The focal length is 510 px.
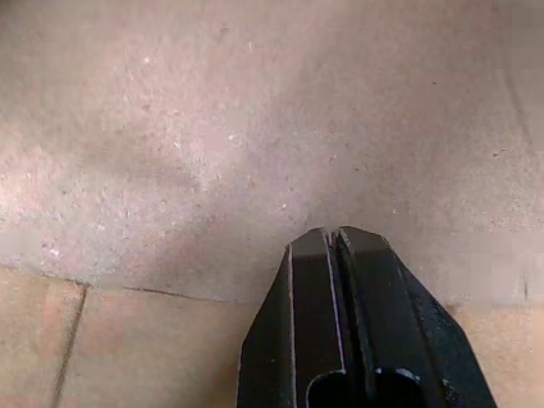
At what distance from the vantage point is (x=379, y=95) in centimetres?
12.7

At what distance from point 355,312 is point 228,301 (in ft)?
0.114

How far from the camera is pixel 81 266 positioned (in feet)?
0.326

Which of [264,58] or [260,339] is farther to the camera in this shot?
[264,58]

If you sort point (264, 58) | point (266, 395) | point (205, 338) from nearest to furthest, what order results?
point (266, 395)
point (205, 338)
point (264, 58)

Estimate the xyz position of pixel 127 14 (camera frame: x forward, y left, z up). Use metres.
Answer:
(0.132, 0.037, 0.049)

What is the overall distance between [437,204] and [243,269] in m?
0.047

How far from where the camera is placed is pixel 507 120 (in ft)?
0.419

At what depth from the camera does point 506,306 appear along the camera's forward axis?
0.336 feet

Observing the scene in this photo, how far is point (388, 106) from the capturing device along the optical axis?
0.126 m

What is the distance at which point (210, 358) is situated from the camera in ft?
0.301

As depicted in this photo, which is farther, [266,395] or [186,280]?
[186,280]

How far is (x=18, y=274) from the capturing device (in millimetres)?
97

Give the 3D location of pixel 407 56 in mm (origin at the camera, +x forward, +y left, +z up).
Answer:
(134, -36, 39)

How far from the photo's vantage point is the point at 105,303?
0.096 meters

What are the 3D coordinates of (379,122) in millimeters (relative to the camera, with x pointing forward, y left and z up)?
(124, -26, 20)

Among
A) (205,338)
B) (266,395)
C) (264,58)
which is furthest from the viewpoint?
(264,58)

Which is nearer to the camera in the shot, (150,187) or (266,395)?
(266,395)

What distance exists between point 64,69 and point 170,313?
0.220 feet

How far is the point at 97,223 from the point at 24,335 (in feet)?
0.084

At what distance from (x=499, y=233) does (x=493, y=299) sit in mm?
17

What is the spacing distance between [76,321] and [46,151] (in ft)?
0.133

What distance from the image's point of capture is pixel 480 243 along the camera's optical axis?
0.110 metres
